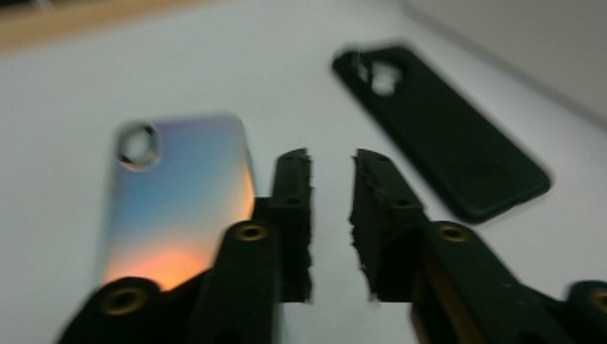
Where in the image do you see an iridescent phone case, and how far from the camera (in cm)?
[173, 200], 17.8 cm

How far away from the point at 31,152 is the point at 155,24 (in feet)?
0.490

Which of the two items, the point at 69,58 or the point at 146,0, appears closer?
the point at 69,58

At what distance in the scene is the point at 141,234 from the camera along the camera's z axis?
166 mm

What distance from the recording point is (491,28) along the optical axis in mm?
295

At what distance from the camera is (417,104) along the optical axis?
245 millimetres

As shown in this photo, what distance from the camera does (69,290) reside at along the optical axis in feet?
0.500

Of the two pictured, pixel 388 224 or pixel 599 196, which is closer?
pixel 388 224

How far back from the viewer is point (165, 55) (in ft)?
0.863

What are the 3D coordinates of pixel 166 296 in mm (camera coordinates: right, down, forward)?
(-25, 23, 63)

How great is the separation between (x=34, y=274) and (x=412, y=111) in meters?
0.233

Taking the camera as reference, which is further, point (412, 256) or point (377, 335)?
point (377, 335)

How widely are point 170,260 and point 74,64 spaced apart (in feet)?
0.585

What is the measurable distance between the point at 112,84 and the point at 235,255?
221mm

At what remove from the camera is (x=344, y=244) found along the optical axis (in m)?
0.183

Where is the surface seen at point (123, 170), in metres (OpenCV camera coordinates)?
(-0.096, -0.001, 0.183)

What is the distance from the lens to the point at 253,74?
26.1cm

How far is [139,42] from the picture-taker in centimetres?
27.0
